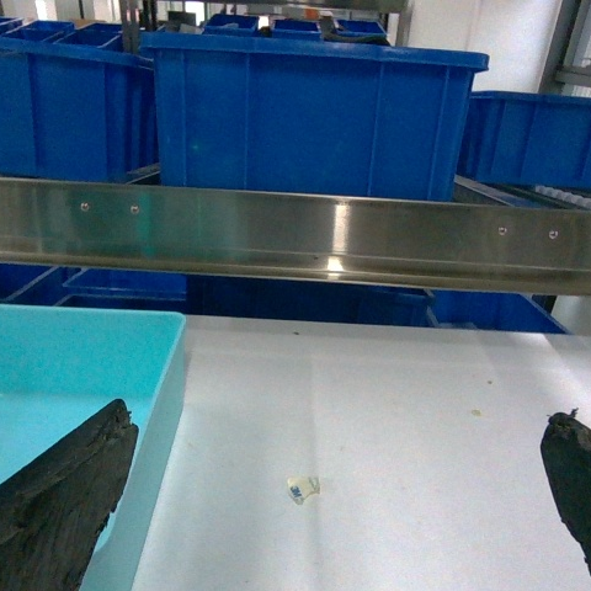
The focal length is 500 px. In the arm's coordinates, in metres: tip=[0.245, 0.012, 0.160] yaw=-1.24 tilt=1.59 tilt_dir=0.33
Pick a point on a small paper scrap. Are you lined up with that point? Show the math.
Small paper scrap: at (304, 490)
Where the gripper would land, going straight down: below the picture
Offset right in the picture ≈ 0.005 m
Offset up in the picture ≈ 0.203 m
Picture right, in the arm's axes = (cos(yaw), sin(yaw)) = (cos(-1.24), sin(-1.24)) = (0.325, -0.946)
Picture up, in the arm's axes = (-sin(yaw), cos(yaw)) = (0.946, 0.325)
Move = offset right × picture right + offset up × picture up = 0.005 × (0.325, -0.946) + 0.203 × (0.946, 0.325) = (0.194, 0.061) m
New position = tip + move = (0.245, 0.012) + (0.194, 0.061) = (0.439, 0.073) m
Length of the move = √(0.194² + 0.061²) = 0.203 m
Lined up (within 0.02 m)? 0.203 ≥ 0.02, so no
